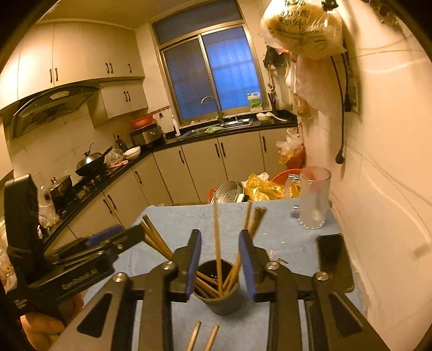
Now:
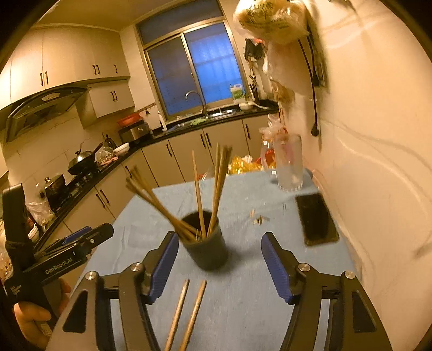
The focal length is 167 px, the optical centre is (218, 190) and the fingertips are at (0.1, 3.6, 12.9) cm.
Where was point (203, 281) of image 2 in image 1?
[215, 325]
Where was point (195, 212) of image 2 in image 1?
[213, 261]
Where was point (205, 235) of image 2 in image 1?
[222, 290]
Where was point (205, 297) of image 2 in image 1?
[217, 340]
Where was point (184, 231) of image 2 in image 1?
[201, 284]
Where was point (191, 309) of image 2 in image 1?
[202, 350]
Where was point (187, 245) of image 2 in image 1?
[202, 299]
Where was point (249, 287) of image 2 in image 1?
[261, 335]
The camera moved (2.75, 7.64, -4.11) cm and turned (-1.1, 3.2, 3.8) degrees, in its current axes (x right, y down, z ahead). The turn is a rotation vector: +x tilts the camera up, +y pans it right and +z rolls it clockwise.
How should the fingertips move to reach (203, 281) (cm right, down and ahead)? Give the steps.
In image 1: (215, 325)
Lens distortion: too large to triangulate
Depth: about 28.1 cm
Right of the camera: about -3.0 cm
Down from the camera: about 17.3 cm
From the fingertips = (right, down, depth) - fingertips = (-3.0, 17.3, 28.1) - (0.1, 3.6, 12.9) = (-3.1, 13.7, 15.2) cm
If I closed now, would that point be between the fingertips? no
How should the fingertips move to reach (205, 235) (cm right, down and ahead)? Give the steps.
In image 1: (222, 290)
Lens distortion: too large to triangulate
Depth: about 29.8 cm
Right of the camera: about -2.5 cm
Down from the camera: about 8.2 cm
From the fingertips = (right, down, depth) - fingertips = (-2.5, 8.2, 29.8) - (0.1, 3.6, 12.9) = (-2.6, 4.6, 16.9) cm
If I closed now, would that point be between the fingertips? no
